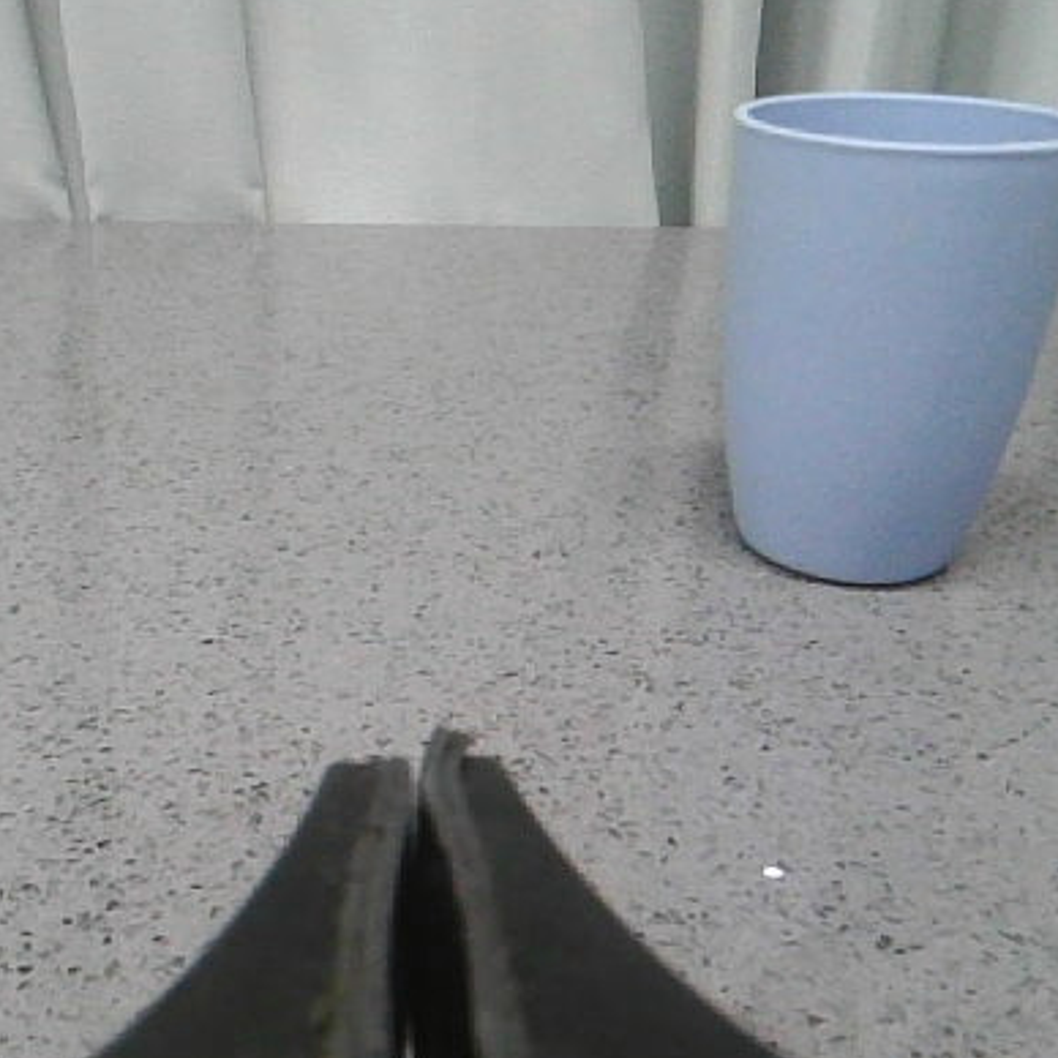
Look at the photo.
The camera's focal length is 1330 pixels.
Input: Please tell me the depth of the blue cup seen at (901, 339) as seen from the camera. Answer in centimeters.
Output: It's 28.7 centimeters away.
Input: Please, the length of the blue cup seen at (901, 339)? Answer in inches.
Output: About 4.7 inches.
